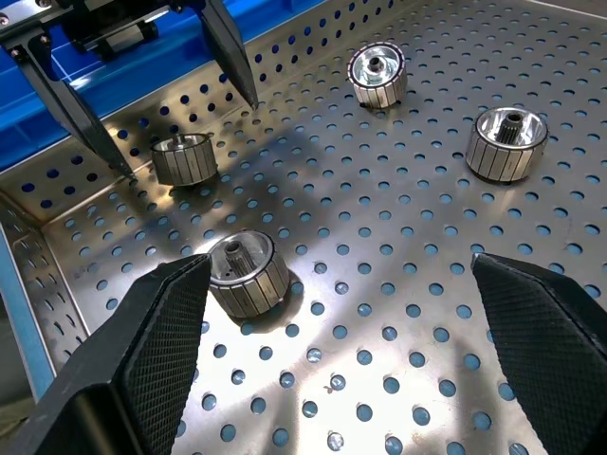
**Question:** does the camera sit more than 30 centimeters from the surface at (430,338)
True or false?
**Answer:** False.

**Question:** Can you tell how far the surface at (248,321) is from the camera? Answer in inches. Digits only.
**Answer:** 7.1

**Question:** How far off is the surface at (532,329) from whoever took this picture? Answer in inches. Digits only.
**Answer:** 3.0

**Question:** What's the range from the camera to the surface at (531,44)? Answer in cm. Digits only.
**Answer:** 27.2

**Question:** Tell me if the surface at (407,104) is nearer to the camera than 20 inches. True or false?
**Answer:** True.

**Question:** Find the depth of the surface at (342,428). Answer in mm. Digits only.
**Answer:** 149

